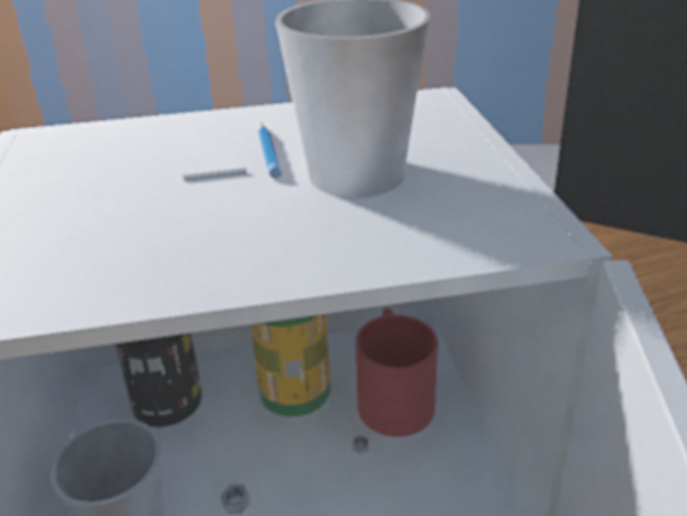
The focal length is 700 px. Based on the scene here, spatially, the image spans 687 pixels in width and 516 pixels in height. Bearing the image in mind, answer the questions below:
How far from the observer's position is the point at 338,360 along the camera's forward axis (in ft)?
2.238

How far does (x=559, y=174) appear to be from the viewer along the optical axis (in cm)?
62.7

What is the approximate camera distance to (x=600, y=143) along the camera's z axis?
59.5 cm

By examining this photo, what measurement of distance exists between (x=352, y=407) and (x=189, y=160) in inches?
10.71

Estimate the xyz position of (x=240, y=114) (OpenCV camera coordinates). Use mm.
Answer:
(-84, -117, 560)

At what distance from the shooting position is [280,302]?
0.355 meters

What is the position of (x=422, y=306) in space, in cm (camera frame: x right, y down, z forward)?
(8.0, 4.8, 71.8)

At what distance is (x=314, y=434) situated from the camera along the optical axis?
0.609 metres

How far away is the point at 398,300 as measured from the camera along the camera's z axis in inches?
14.49

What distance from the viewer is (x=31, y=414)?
51.8 cm

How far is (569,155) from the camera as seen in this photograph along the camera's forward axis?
0.613 meters

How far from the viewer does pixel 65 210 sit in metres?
0.438

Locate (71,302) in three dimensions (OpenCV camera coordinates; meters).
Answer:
(-0.139, 0.022, 0.359)
